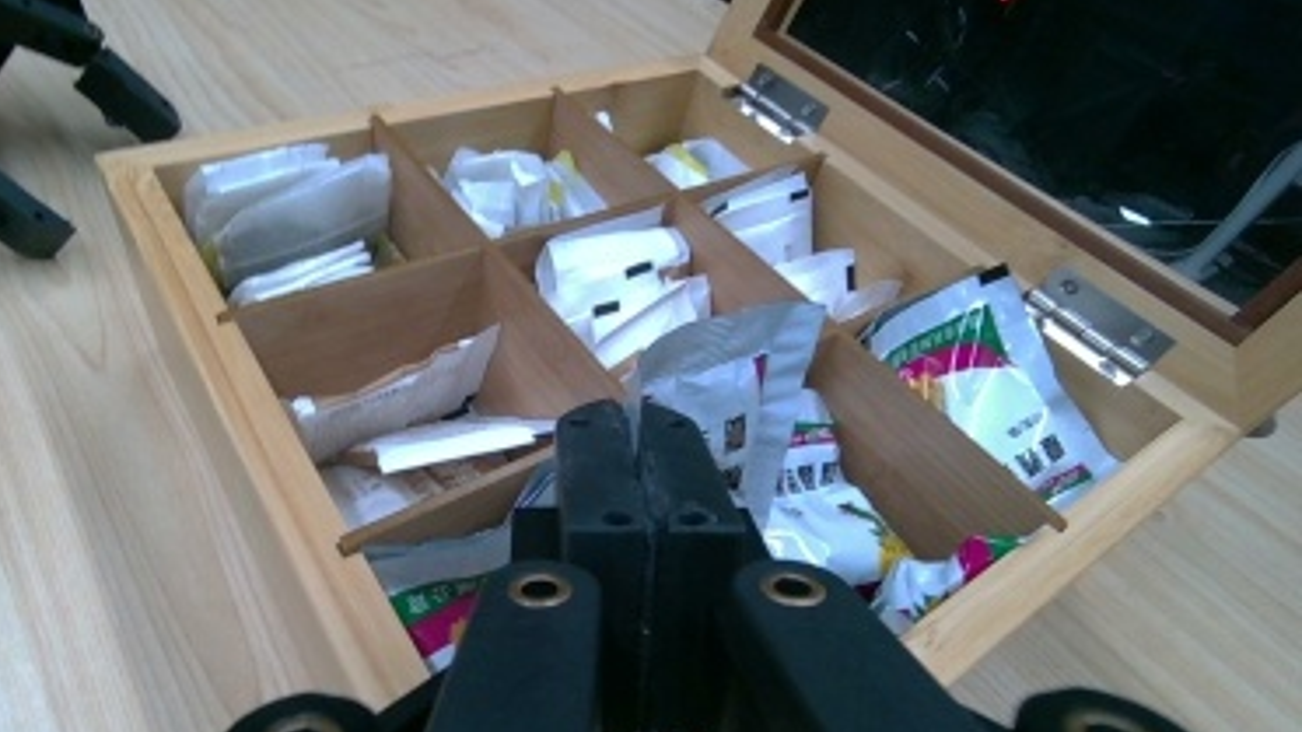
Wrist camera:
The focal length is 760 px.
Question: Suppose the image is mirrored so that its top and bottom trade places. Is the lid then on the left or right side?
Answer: right

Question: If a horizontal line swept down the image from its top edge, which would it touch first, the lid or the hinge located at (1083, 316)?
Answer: the lid

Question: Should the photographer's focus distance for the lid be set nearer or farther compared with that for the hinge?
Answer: farther

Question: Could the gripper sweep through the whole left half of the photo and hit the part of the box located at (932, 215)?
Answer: no

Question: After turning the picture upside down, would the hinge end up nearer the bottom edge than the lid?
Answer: no

